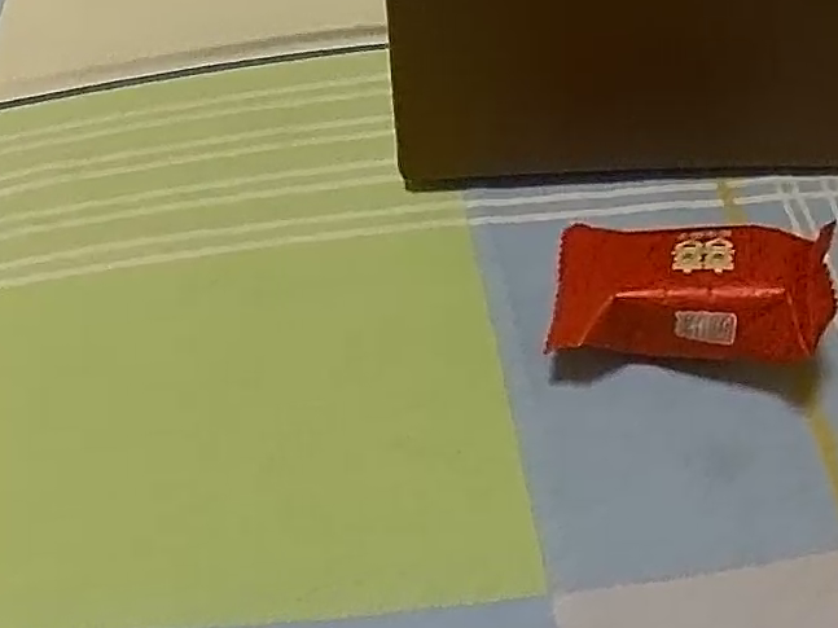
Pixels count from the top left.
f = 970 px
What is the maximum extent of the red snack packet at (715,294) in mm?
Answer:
63 mm
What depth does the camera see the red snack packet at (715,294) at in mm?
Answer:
201 mm
